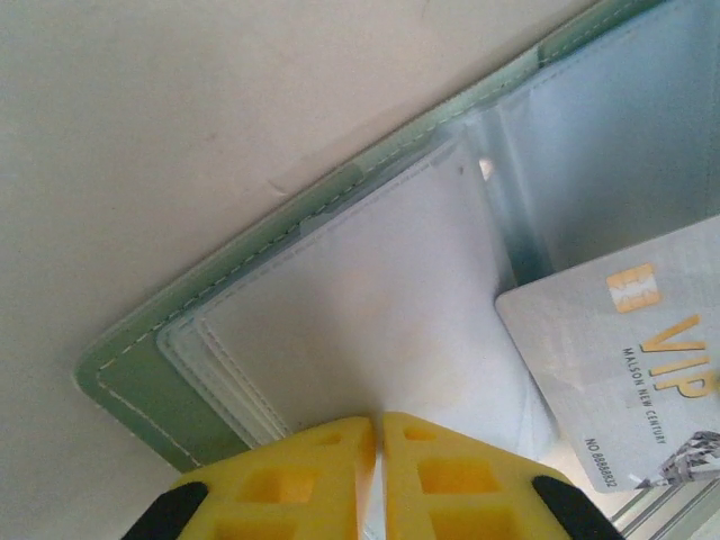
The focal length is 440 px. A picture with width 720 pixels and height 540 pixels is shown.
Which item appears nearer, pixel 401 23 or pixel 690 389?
pixel 401 23

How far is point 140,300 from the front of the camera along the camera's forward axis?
0.073 m

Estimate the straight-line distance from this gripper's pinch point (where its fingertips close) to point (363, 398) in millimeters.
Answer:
8

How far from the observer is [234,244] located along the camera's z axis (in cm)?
7.7

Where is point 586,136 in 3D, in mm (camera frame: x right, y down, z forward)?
(51, -30, 98)

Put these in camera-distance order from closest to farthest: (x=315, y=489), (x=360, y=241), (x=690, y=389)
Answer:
(x=315, y=489) → (x=360, y=241) → (x=690, y=389)

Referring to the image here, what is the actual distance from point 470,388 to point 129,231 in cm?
7.9

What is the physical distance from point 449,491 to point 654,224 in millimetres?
96

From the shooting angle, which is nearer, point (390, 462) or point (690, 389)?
point (390, 462)

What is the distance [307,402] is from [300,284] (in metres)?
0.025

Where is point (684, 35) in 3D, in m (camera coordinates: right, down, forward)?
(0.074, -0.054, 0.101)

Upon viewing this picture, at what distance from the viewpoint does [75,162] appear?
6.3 cm

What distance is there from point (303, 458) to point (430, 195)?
5.2 cm

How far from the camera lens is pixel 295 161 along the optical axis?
76 mm

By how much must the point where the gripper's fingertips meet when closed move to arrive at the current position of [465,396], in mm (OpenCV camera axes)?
(23, -5, 10)

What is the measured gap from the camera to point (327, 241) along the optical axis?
80 mm

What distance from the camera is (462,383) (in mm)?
102

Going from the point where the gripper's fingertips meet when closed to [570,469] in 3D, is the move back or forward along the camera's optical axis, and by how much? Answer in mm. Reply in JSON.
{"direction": "forward", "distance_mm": 50}

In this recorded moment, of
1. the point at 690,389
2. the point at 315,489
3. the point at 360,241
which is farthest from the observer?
the point at 690,389

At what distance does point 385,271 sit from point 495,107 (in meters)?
0.039

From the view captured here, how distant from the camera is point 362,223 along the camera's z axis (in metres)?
0.082

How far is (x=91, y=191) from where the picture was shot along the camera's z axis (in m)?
0.065

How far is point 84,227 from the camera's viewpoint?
6.6cm

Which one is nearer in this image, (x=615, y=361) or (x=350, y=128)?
(x=350, y=128)

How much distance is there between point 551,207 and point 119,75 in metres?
0.088

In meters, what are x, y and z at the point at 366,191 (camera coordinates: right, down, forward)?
(0.001, -0.014, 0.081)

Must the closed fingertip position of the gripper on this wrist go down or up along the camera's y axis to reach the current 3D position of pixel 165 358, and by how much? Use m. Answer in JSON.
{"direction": "up", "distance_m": 0.019}
